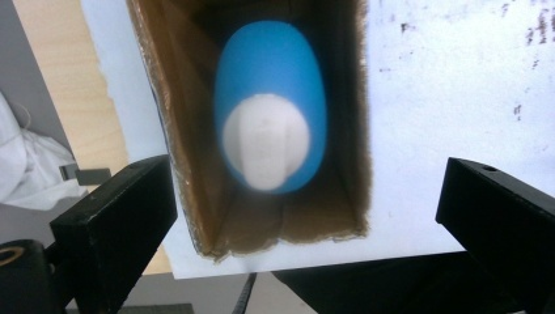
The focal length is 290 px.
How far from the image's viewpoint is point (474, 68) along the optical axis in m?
0.274

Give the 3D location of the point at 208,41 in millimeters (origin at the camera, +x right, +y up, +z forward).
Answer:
(-54, 91, 221)

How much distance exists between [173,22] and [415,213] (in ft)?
1.004

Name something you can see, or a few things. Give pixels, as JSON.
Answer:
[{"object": "blue bottle", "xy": [271, 111]}]

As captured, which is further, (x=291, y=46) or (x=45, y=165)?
(x=45, y=165)

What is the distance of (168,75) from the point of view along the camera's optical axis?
141 mm

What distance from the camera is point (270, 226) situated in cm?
16.8

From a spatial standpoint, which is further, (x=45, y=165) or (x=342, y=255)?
(x=45, y=165)

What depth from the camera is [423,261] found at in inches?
19.74

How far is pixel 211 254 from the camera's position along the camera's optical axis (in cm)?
16.8

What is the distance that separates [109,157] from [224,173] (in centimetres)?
21.9

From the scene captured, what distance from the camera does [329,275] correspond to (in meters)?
0.469

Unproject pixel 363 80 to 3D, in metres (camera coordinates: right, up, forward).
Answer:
(0.039, 0.035, 0.129)

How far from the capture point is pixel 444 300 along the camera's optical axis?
1.577ft

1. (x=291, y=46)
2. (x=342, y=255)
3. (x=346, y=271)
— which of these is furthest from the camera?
(x=346, y=271)

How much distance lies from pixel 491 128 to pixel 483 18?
0.107 m

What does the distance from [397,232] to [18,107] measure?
4.193 ft

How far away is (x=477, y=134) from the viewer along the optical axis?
293 millimetres
